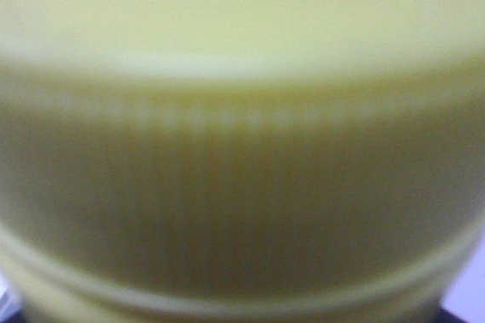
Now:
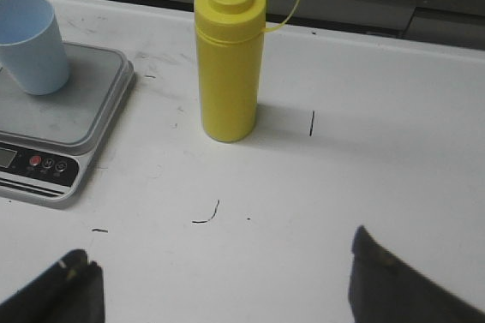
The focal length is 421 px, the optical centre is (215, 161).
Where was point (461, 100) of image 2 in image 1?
out of view
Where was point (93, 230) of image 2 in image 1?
out of view
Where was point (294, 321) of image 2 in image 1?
out of view
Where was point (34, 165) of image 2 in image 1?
out of view
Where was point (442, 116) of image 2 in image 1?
out of view
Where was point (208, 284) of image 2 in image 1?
out of view
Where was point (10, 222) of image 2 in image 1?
out of view
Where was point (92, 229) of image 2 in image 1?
out of view
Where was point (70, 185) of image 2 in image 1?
out of view
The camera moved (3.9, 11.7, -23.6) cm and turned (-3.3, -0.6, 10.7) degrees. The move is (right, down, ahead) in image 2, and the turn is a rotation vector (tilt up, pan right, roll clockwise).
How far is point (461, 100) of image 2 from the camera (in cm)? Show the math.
Same point in image 1: out of view, so can't triangulate
Depth ~ 51.1 cm
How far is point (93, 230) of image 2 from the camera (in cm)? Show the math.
Same point in image 1: out of view, so can't triangulate
Depth ~ 41.9 cm
